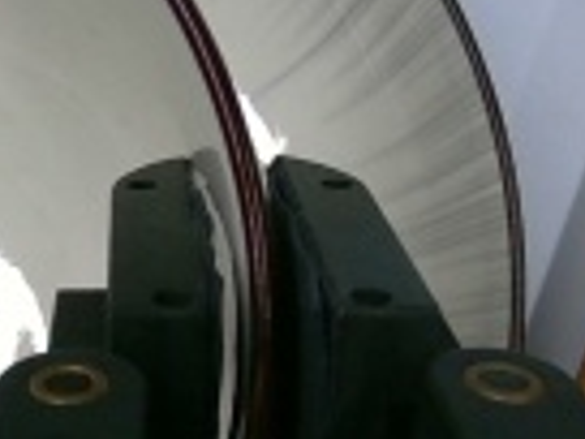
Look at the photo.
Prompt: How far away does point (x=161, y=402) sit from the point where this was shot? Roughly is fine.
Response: roughly 8cm

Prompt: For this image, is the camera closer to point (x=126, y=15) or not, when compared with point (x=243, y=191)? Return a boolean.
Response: false

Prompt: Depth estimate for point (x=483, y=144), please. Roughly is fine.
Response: roughly 13cm

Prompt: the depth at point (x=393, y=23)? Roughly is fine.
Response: roughly 14cm

